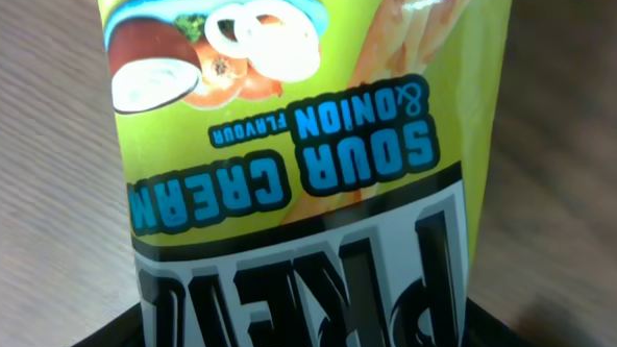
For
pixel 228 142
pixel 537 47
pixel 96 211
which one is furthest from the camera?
pixel 96 211

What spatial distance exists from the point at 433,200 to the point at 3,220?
0.16 metres

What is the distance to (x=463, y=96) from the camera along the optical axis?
0.06m

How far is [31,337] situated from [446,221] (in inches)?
7.19

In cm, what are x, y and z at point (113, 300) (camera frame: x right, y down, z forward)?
(-8.1, 5.3, 13.8)

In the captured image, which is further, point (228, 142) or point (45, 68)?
point (45, 68)

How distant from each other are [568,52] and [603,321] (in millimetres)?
93

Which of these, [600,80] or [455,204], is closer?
[455,204]

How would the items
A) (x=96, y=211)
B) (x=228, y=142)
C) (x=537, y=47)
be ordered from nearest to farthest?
(x=228, y=142), (x=537, y=47), (x=96, y=211)

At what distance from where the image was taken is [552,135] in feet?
0.34

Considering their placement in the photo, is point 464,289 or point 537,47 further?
point 537,47

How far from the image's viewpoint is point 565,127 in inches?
4.09

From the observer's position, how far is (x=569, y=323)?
0.12m

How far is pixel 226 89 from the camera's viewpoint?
0.06m

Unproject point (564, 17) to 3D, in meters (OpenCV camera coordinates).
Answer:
(0.073, -0.045, 0.097)

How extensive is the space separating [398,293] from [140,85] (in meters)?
0.06

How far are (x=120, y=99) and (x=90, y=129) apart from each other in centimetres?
7.5

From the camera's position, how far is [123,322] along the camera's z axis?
65 mm

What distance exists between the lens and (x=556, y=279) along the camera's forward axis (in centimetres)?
11.7

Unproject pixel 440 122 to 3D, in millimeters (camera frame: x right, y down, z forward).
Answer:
(23, -9, 60)

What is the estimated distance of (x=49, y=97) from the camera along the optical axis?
0.12 meters

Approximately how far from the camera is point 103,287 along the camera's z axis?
136mm

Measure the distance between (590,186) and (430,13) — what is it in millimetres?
90
